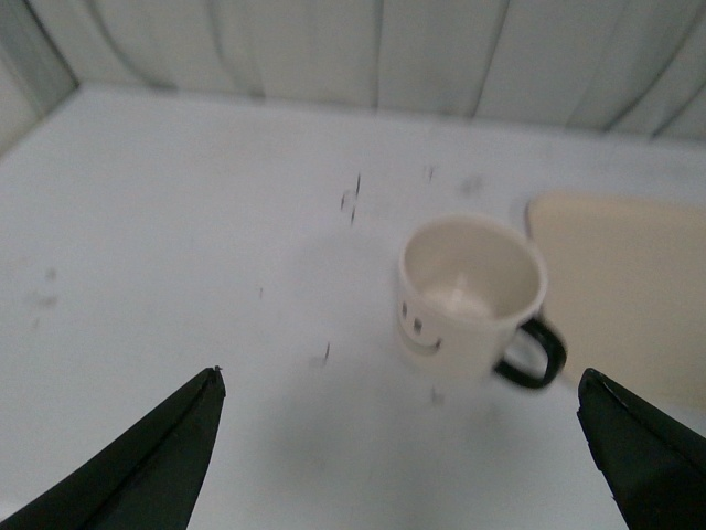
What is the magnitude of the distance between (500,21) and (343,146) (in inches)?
7.93

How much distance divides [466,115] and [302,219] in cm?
25.3

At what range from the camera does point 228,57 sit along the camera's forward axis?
511mm

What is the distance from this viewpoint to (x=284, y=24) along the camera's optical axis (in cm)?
46.2

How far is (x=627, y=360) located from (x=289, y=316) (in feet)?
0.858

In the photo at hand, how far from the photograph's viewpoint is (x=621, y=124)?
0.510 m

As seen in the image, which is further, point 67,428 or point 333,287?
point 333,287

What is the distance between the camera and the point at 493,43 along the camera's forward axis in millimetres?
450

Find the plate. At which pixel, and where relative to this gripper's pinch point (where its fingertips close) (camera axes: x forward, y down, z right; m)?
(624, 287), offset (0.275, -0.007, 0.226)

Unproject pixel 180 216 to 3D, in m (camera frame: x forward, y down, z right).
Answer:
(0.431, -0.053, -0.169)

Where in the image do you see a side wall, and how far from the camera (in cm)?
[32, 54], 51.7 cm

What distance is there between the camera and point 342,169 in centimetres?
47.8

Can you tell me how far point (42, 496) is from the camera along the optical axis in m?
0.063

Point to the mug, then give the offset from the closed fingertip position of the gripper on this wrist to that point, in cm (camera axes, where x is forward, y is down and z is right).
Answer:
(469, 298), offset (26.2, 0.1, 8.7)

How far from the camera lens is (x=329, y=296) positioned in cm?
36.8

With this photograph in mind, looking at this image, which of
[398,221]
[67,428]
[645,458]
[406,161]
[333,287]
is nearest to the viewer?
[645,458]

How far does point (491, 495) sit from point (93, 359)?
0.972 ft

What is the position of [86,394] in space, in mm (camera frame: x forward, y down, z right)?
(311, 88, -190)

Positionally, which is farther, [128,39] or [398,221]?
[128,39]

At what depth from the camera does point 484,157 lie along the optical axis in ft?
1.620
